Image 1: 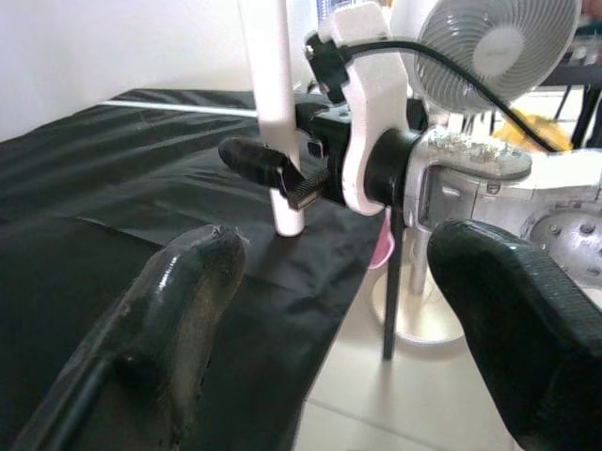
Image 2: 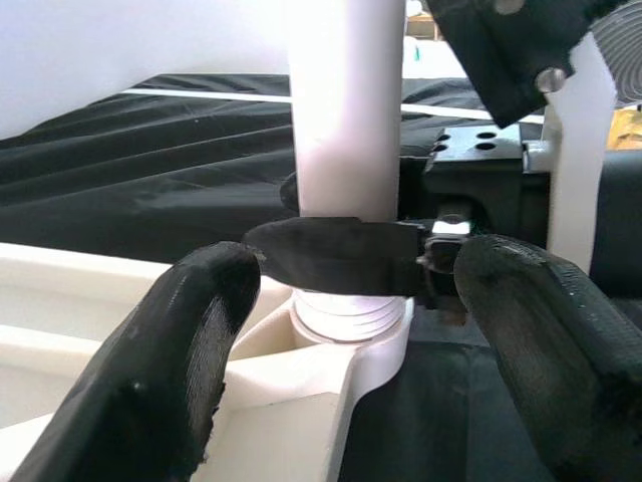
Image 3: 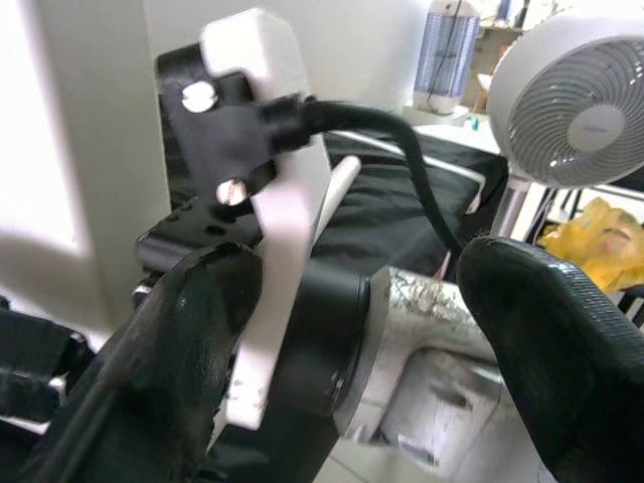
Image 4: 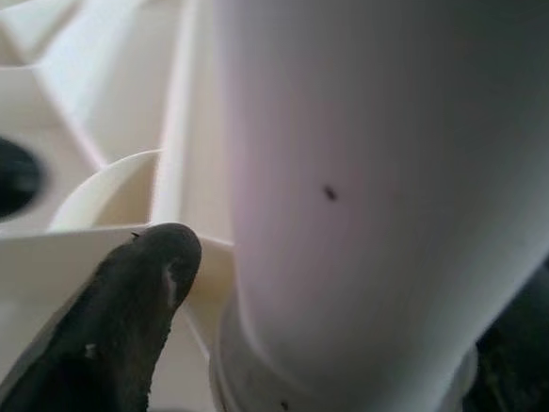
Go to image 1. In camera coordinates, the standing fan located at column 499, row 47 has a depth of 20 in.
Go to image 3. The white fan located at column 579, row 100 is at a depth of 21 in.
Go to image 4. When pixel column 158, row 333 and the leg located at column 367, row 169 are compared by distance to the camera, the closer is the leg located at column 367, row 169.
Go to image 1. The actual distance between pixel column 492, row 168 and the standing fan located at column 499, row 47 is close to 17 in.
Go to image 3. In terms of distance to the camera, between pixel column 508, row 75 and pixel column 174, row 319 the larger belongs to pixel column 508, row 75.
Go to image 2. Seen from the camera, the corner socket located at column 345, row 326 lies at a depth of 6 in.
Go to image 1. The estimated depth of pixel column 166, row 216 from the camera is 16 in.
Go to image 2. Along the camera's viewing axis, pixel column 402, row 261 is 5 in out.
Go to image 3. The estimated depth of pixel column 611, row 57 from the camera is 19 in.
